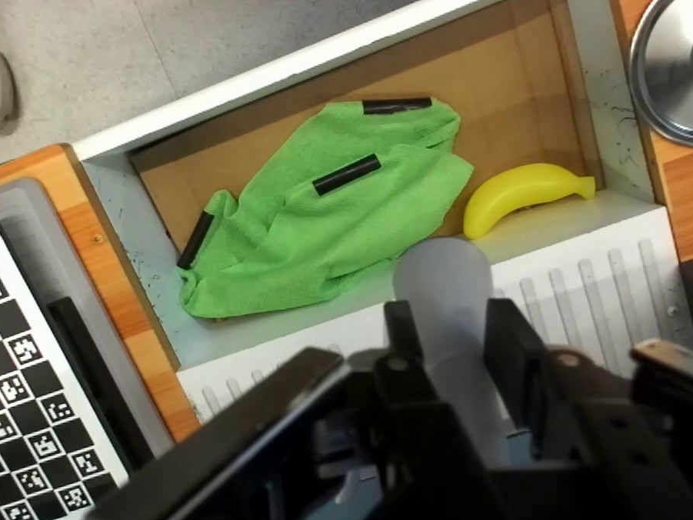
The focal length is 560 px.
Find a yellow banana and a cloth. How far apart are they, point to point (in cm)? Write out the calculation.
Yellow banana: at (535, 183), depth ~ 41.6 cm
Cloth: at (296, 241), depth ~ 43.9 cm
Gap in the image plane ~ 18.4 cm
Depth gap = 43.9 - 41.6 = 2.3 cm
Total distance = sqrt(gap in the image plane**2 + depth gap**2) = sqrt(18.4**2 + 2.3**2) = 18.5 cm
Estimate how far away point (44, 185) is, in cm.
35.4
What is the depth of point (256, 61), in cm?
87.1
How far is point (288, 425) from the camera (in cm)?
9.9
